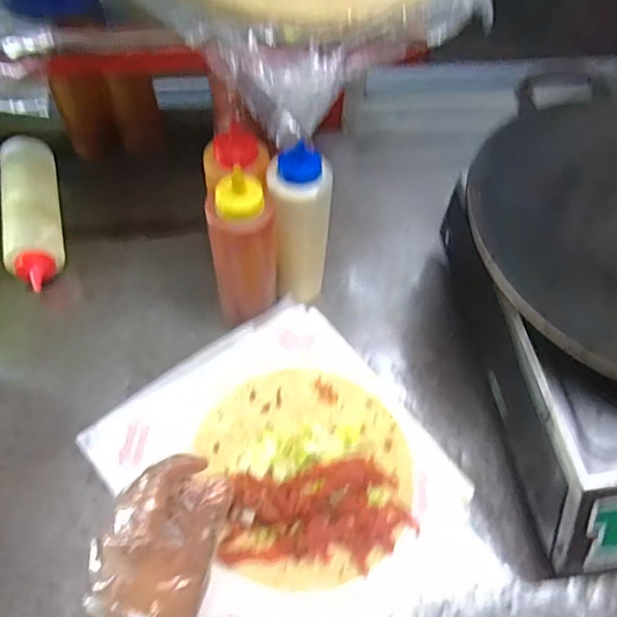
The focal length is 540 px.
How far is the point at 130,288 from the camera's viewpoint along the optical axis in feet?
2.050

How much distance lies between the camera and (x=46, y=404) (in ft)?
1.739

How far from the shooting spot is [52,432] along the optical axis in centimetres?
51.7

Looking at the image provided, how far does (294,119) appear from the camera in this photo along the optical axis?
385mm

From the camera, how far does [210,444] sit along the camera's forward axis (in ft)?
1.684

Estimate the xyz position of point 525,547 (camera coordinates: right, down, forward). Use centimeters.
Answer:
(19.3, 21.3, 48.3)

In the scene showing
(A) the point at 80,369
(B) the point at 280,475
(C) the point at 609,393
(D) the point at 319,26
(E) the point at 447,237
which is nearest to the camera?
(D) the point at 319,26

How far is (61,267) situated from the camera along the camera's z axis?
612mm

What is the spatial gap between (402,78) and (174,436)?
0.582 metres

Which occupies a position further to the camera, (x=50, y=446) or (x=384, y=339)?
(x=384, y=339)

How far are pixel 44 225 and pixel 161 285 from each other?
0.142m

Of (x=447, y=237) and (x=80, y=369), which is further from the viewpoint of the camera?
(x=447, y=237)

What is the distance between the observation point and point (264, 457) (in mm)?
494

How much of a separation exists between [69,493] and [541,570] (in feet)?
1.382

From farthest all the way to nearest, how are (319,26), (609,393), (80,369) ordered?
(80,369), (609,393), (319,26)

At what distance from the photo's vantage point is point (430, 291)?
2.088 feet

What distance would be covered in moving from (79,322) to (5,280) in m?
0.118

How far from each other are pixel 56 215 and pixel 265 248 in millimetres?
287

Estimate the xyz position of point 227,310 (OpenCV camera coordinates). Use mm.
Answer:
(-83, 2, 559)

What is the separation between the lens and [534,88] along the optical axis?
568 mm

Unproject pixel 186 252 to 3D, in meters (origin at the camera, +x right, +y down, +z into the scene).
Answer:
(-0.149, -0.068, 0.659)

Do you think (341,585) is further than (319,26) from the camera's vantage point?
Yes

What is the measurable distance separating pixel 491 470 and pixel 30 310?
51.4 cm
